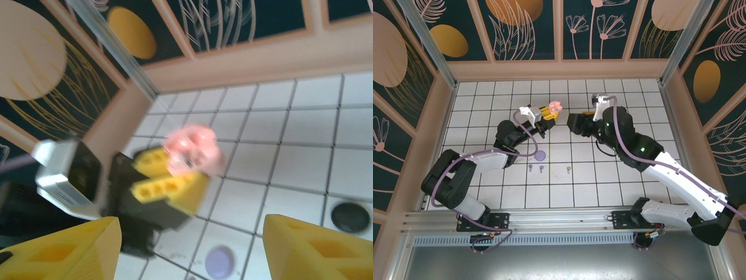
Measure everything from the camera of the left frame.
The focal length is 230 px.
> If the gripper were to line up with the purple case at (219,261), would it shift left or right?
right
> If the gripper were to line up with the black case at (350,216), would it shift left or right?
right
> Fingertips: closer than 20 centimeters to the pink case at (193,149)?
yes
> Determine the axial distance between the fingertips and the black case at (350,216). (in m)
0.188
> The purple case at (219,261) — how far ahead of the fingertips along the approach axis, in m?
0.197
